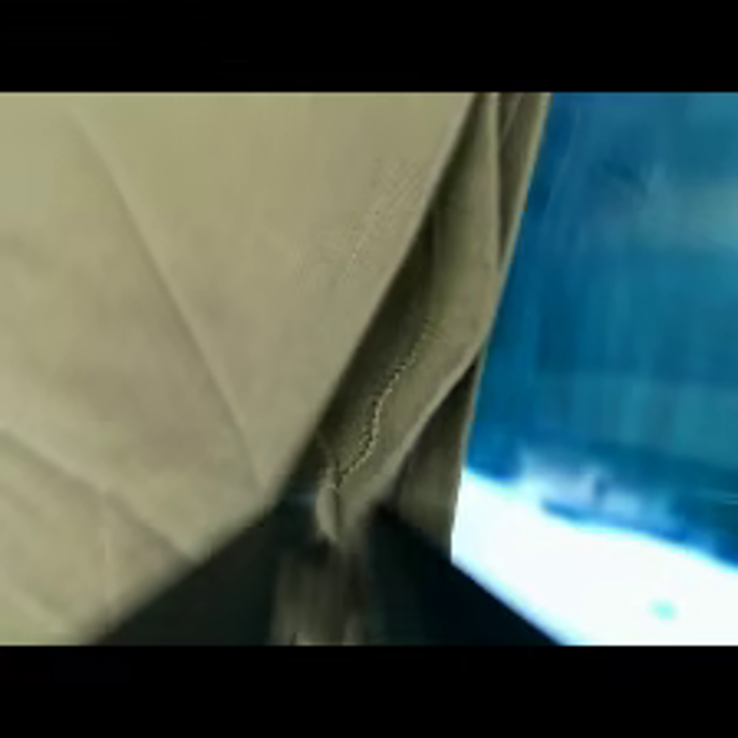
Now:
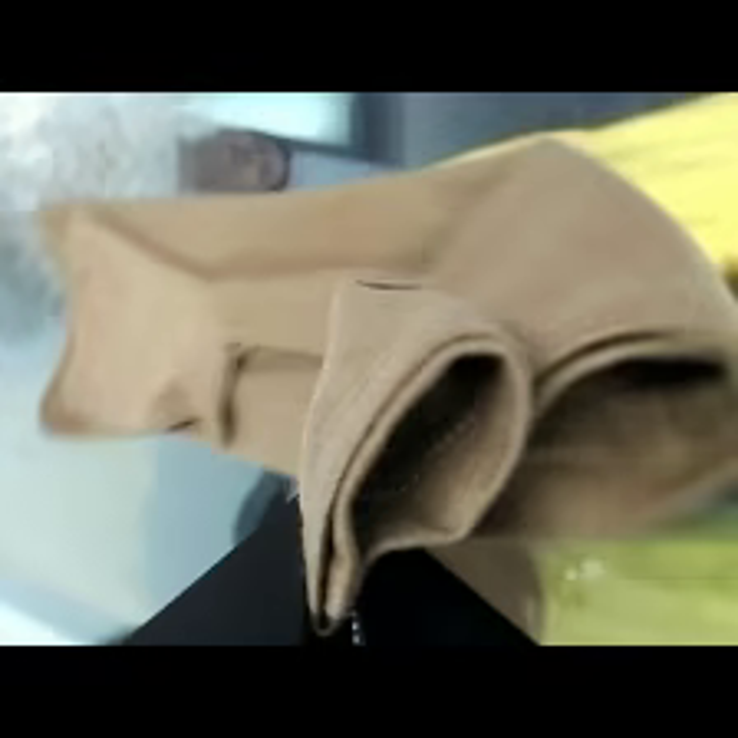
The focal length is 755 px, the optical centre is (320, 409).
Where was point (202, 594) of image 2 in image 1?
on the gripper
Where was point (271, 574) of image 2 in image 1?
on the gripper
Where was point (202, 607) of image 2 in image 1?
on the gripper
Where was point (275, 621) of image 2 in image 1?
on the gripper
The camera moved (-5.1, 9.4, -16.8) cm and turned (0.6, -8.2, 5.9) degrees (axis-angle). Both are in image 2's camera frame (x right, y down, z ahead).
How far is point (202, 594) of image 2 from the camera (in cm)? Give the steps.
Match in image 1: it moves with the camera, so can't triangulate
Estimated depth ≈ 11.3 cm
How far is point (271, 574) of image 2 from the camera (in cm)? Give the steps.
Match in image 1: it moves with the camera, so can't triangulate
Estimated depth ≈ 12.0 cm
